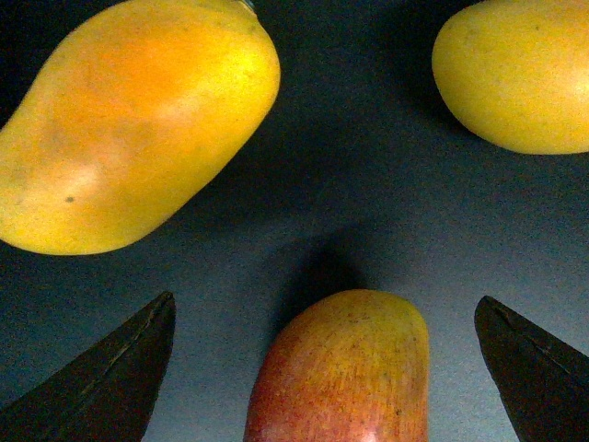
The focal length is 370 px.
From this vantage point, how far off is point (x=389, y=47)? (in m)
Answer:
~0.159 metres
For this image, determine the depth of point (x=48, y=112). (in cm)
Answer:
~10.0 centimetres
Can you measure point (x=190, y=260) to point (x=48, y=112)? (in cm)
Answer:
~7.9 centimetres
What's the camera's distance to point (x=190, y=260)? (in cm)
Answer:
~16.0 centimetres
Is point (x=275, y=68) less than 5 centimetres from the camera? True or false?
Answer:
False
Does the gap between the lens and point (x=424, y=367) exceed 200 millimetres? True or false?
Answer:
False
